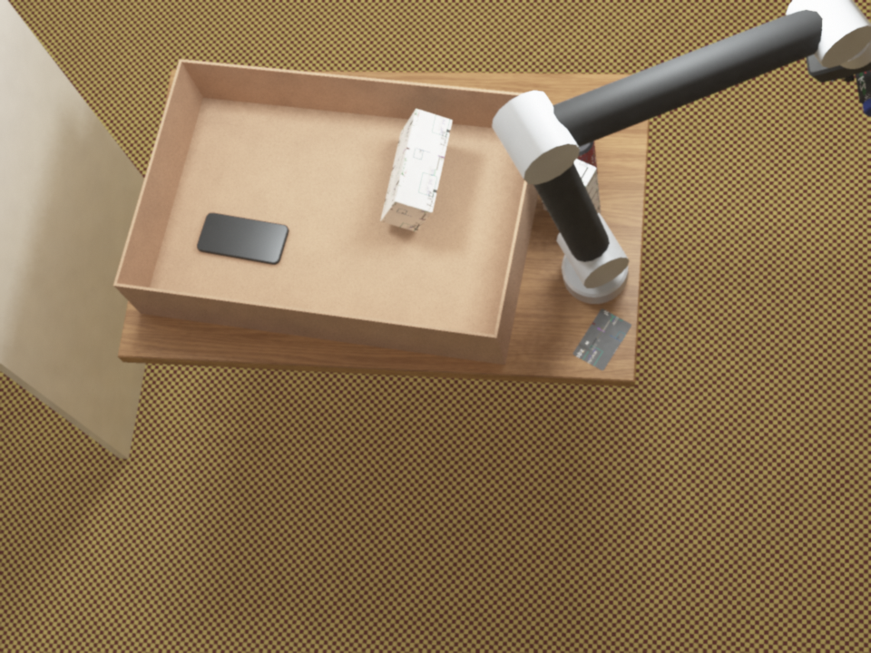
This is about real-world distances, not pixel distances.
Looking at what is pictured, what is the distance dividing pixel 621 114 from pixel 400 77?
720 mm

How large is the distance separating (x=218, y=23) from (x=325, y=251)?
1.155 m

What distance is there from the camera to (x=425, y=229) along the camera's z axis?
2.246 meters

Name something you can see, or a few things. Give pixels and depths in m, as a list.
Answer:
- box [416, 170]: 2.172 m

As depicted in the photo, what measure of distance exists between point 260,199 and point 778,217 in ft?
3.634

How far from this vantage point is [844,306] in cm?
275.3

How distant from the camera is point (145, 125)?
3.146 m

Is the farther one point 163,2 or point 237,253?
point 163,2

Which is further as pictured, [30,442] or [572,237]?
[30,442]

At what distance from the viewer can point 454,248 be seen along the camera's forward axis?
222.7 cm

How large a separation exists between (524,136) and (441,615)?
1.251 metres

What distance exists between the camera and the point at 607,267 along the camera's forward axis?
6.757 feet

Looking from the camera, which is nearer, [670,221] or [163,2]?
[670,221]

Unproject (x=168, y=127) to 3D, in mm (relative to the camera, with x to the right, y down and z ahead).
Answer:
(-430, -320, 2274)

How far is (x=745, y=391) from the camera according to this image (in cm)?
272.3

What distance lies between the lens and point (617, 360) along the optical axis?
2.124 m

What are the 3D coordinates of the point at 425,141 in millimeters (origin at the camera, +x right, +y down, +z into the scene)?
(-15, -288, 2190)

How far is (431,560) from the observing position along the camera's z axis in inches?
106.35
